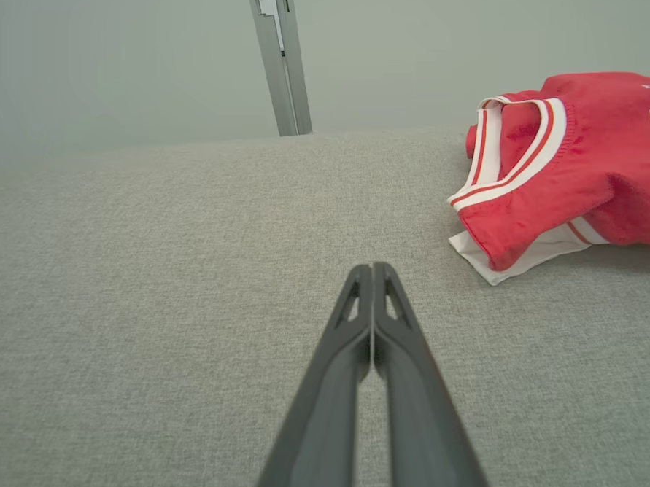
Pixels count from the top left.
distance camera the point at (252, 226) 27.9 cm
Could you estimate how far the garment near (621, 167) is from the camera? 18.2 cm
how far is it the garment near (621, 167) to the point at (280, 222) 22.2 cm
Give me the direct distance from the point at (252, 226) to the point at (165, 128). 53.5 cm
